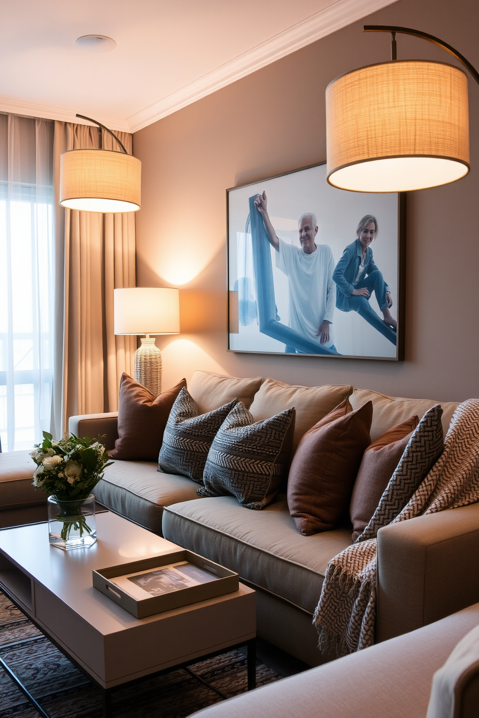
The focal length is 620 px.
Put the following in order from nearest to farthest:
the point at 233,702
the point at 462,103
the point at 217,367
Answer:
1. the point at 233,702
2. the point at 462,103
3. the point at 217,367

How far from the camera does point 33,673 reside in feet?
7.14

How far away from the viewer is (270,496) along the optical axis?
8.86 feet

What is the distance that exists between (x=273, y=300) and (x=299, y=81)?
1.23 meters

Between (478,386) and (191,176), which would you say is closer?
(478,386)

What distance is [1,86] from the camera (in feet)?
13.7

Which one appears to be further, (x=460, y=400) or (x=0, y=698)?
(x=460, y=400)

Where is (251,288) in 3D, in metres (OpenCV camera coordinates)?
(0.08, -0.44, 3.87)

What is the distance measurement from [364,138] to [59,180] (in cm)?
359

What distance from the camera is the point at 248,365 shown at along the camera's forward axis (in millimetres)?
3951

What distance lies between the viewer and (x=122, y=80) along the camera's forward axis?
13.4ft

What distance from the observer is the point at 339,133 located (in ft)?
5.20

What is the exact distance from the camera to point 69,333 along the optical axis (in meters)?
4.77

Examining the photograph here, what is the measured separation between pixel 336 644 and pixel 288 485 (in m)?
0.74

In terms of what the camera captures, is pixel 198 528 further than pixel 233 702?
Yes

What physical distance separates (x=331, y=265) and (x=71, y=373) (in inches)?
93.6

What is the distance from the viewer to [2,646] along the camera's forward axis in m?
2.37

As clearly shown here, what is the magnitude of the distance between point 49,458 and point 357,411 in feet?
3.82

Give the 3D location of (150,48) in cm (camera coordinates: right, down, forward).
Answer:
(-52, -180, 362)

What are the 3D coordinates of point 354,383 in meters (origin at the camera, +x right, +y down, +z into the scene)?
(0.60, 0.13, 3.23)

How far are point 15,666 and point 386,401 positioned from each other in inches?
69.2

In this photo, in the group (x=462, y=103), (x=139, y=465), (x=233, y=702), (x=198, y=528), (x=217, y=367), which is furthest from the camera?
(x=217, y=367)

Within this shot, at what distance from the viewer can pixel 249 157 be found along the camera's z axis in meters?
3.86
